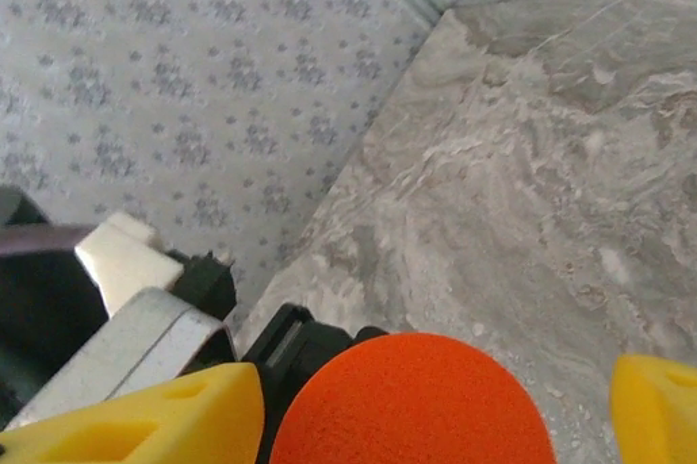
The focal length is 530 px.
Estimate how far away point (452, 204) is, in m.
0.503
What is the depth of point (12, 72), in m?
0.558
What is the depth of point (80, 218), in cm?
61.6
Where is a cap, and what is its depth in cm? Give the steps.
Pixel: (413, 420)
Opposite edges: (283, 420), (542, 420)
Apparent size = 542 - 283 = 259 px
Actual size: about 4.7 cm
Distance = focal length * actual size / apparent size = 530 * 4.7 / 259 = 9.6 cm
